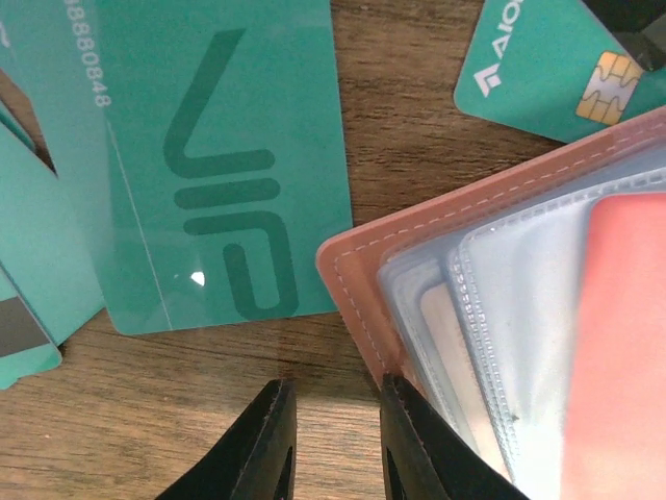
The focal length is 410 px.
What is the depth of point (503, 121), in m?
0.074
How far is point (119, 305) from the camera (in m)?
0.087
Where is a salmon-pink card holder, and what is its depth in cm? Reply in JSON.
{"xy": [454, 291], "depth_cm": 7.4}
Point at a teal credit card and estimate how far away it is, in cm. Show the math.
Location: (188, 115)
Opposite edges: (56, 168), (342, 139)
Size in the image = √((342 - 56)² + (168 - 139)²) = 287 px
Real size ≈ 5.5 cm
Distance = focal length × real size / size in the image = 410 × 5.5 / 287 = 7.9 cm
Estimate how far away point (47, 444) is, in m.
0.105
